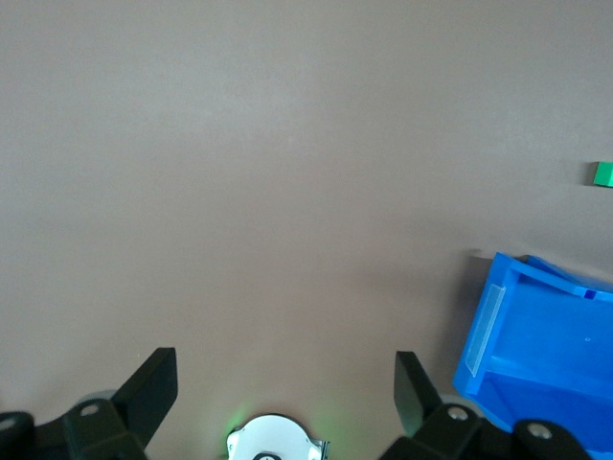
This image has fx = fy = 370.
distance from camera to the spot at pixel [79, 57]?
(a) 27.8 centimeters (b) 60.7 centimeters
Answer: (b) 60.7 centimeters
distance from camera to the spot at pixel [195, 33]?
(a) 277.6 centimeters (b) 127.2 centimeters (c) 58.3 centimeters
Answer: (c) 58.3 centimeters
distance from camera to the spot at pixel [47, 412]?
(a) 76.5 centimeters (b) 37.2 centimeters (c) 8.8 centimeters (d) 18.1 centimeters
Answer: (a) 76.5 centimeters
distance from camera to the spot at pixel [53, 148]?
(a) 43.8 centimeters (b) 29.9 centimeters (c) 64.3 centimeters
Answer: (c) 64.3 centimeters
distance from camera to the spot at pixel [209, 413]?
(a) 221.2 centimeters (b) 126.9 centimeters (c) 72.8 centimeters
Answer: (c) 72.8 centimeters
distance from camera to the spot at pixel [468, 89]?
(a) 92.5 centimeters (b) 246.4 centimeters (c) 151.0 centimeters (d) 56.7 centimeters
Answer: (d) 56.7 centimeters
